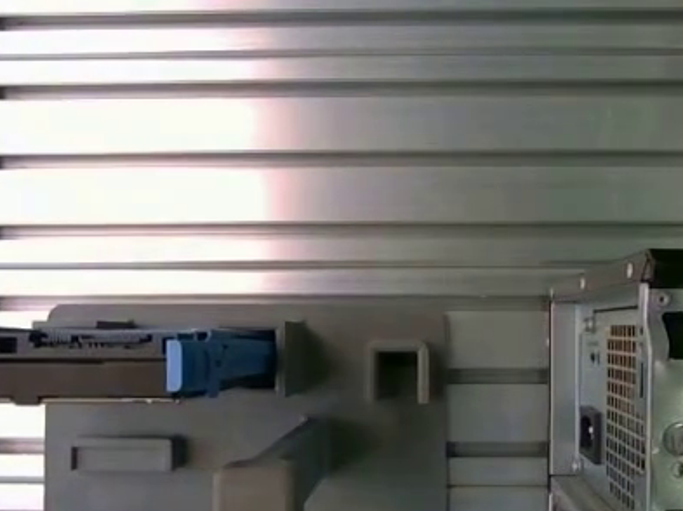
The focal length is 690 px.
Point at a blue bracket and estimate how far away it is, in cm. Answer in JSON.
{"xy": [211, 362], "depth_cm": 23.7}
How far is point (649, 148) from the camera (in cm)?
37.5
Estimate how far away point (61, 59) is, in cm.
38.6
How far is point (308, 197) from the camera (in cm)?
37.9
